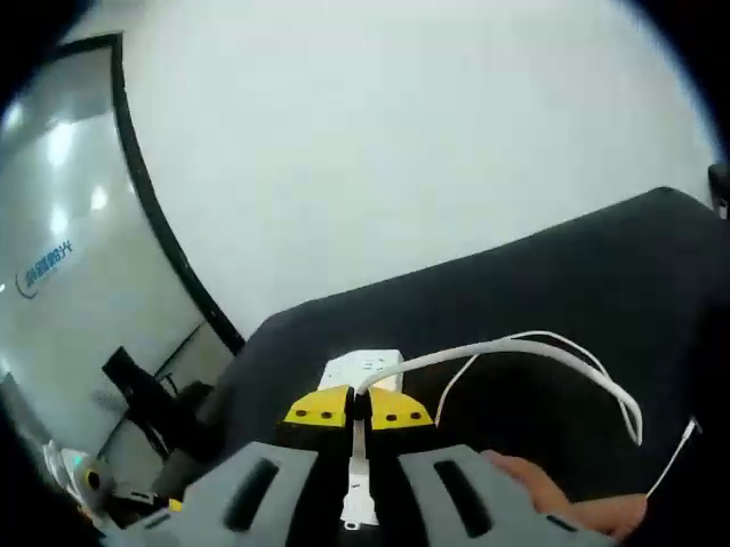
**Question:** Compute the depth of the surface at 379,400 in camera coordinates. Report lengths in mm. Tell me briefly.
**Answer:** From the lens, the surface at 379,400 is about 93 mm away.

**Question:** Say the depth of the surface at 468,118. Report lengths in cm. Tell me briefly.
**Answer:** From where the picture was taken, the surface at 468,118 is about 31.1 cm away.

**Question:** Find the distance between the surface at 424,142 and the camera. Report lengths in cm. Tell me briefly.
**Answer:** The camera sees the surface at 424,142 at a depth of 35.3 cm.

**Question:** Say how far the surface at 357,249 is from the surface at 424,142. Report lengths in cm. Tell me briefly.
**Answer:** The Euclidean distance from the surface at 357,249 to the surface at 424,142 measures 24.6 cm.

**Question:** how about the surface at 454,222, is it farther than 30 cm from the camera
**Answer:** Yes.

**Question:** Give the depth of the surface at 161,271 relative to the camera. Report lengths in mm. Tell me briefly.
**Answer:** Relative to the camera, the surface at 161,271 sits at a depth of 558 mm.

